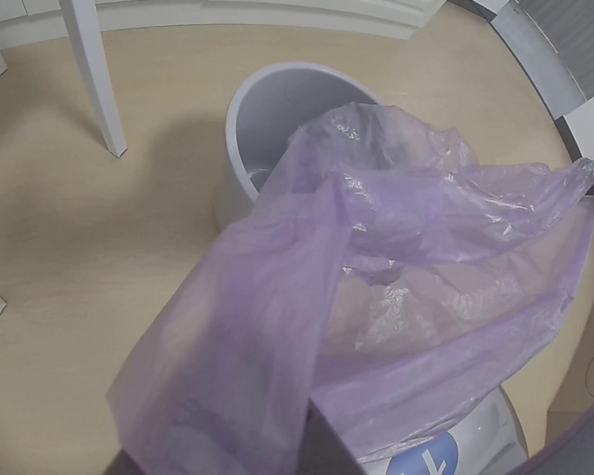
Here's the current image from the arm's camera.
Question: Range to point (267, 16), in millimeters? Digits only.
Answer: 565

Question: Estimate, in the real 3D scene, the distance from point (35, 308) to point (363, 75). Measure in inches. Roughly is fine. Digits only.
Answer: 36

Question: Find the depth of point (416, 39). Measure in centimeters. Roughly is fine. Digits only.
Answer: 92

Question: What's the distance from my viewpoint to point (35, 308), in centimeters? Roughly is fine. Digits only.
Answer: 30

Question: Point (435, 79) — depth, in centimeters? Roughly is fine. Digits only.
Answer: 87

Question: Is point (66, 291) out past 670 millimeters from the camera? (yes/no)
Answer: no

